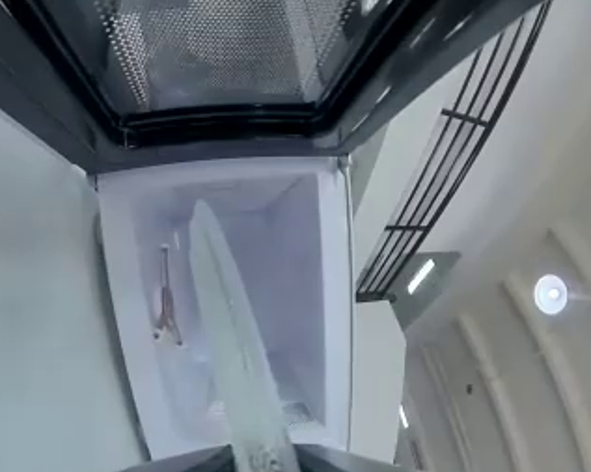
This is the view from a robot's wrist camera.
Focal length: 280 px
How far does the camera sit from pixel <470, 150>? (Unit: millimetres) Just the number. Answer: 3172
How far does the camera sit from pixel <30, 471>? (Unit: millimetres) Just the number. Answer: 82
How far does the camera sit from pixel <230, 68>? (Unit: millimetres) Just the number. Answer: 164
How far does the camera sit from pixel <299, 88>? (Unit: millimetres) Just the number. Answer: 193
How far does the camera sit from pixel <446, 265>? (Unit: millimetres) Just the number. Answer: 5097
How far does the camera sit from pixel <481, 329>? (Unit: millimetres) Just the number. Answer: 5217
